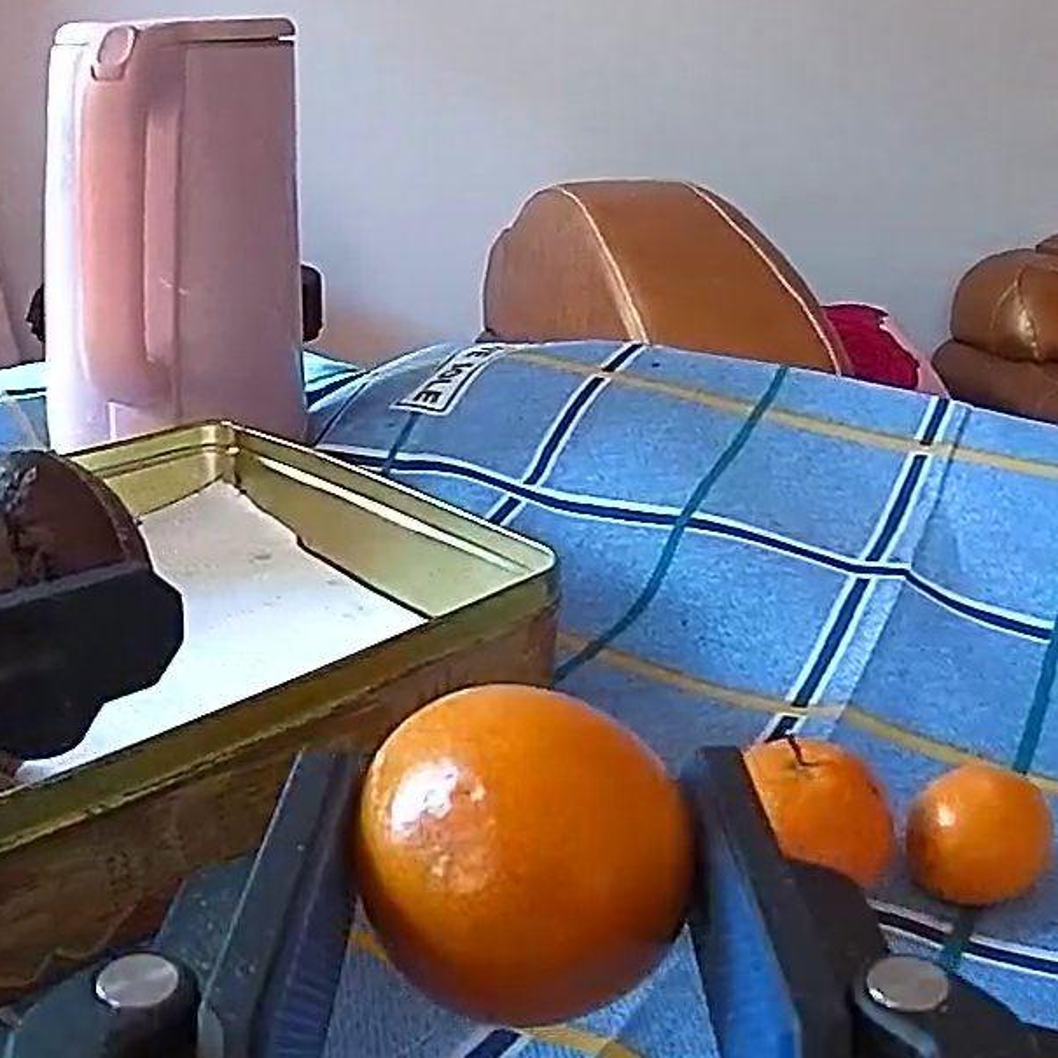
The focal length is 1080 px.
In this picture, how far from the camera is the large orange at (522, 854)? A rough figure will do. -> 9 centimeters
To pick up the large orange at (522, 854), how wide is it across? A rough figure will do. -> 3 centimeters
